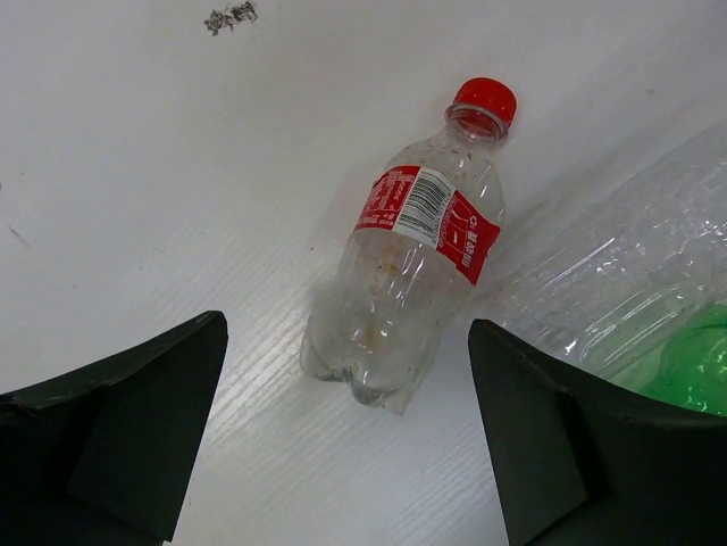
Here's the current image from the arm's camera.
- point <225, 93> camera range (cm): 24.7
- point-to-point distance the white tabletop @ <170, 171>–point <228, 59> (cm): 7.0
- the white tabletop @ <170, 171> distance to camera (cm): 24.8
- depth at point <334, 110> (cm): 24.3
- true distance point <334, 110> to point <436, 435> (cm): 18.2
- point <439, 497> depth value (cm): 23.5
